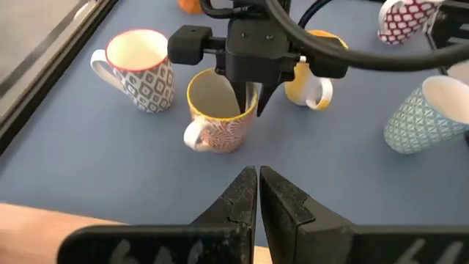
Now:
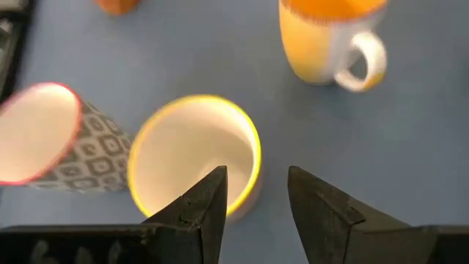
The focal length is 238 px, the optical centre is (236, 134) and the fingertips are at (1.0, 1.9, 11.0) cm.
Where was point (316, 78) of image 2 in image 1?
[297, 101]
